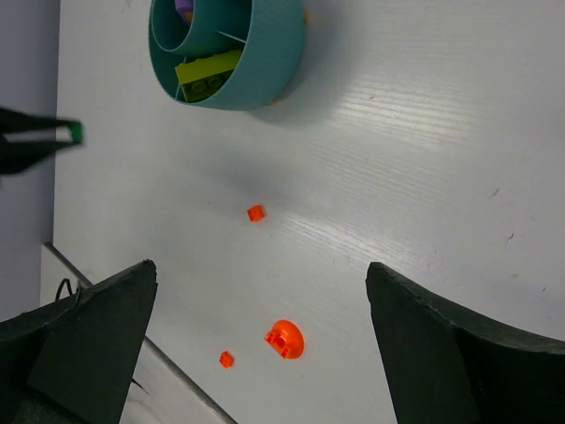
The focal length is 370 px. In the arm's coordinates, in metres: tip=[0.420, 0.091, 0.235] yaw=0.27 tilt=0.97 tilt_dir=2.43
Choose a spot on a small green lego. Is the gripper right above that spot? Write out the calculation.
Small green lego: at (204, 75)
Going straight down, the gripper lands at: (428, 220)
Gap right in the picture ≈ -0.174 m
Gap up in the picture ≈ 0.130 m
Picture right, in the arm's axes = (cos(yaw), sin(yaw)) = (cos(0.27), sin(0.27)) = (0.964, 0.267)
Picture up, in the arm's axes = (-sin(yaw), cos(yaw)) = (-0.267, 0.964)
Move = gap right × picture right + gap up × picture up = -0.174 × (0.964, 0.267) + 0.130 × (-0.267, 0.964) = (-0.202, 0.079) m
Target = tip + move = (0.420, 0.091) + (-0.202, 0.079) = (0.218, 0.170) m
Length of the move = √((-0.202)² + 0.079²) = 0.217 m
Lined up (within 0.02 m)? 0.217 ≥ 0.02, so no
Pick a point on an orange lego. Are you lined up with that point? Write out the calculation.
Orange lego: at (285, 337)
Going straight down, the gripper lands at: (428, 220)
Gap right in the picture ≈ -0.150 m
Gap up in the picture ≈ -0.146 m
Picture right, in the arm's axes = (cos(yaw), sin(yaw)) = (cos(0.27), sin(0.27)) = (0.964, 0.267)
Picture up, in the arm's axes = (-sin(yaw), cos(yaw)) = (-0.267, 0.964)
Move = gap right × picture right + gap up × picture up = -0.150 × (0.964, 0.267) + (-0.146) × (-0.267, 0.964) = (-0.106, -0.181) m
Target = tip + move = (0.420, 0.091) + (-0.106, -0.181) = (0.314, -0.090) m
Length of the move = √((-0.106)² + (-0.181)²) = 0.210 m
Lined up (within 0.02 m)? 0.210 ≥ 0.02, so no
